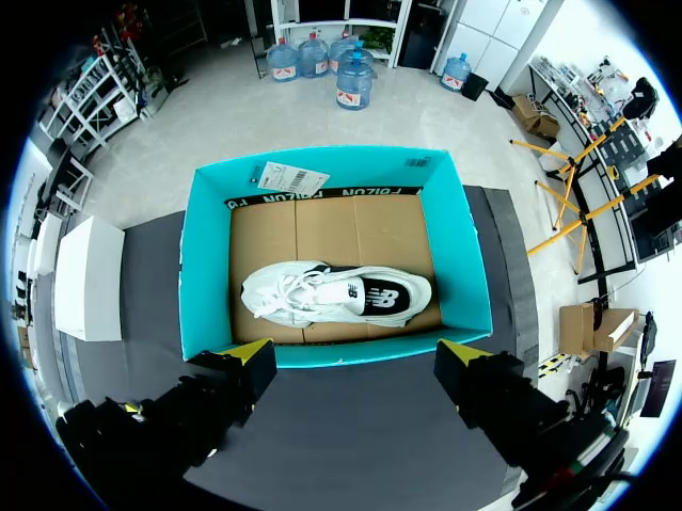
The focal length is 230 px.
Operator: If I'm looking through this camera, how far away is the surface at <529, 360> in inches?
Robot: 14.0 inches.
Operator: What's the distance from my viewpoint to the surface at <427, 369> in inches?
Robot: 14.0 inches.
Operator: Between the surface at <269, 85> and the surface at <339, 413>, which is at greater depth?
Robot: The surface at <269, 85>.
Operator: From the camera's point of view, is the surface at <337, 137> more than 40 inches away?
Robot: Yes.
